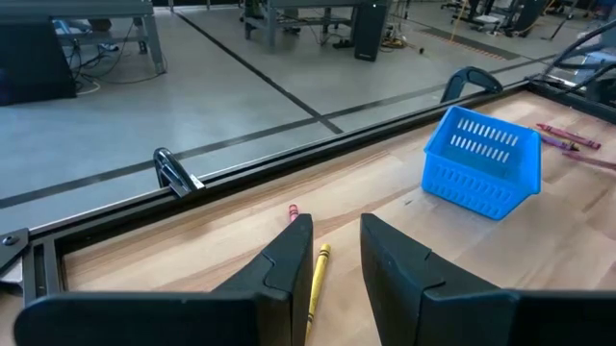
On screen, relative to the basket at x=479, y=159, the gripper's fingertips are lower.
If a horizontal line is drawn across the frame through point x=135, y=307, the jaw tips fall above it.
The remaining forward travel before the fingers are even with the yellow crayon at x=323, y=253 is 14 centimetres.
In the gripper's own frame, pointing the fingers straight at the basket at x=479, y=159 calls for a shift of 23 centimetres to the right and 7 centimetres down.
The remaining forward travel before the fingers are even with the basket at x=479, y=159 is 32 centimetres.
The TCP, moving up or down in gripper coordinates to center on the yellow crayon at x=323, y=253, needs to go 10 centimetres down.
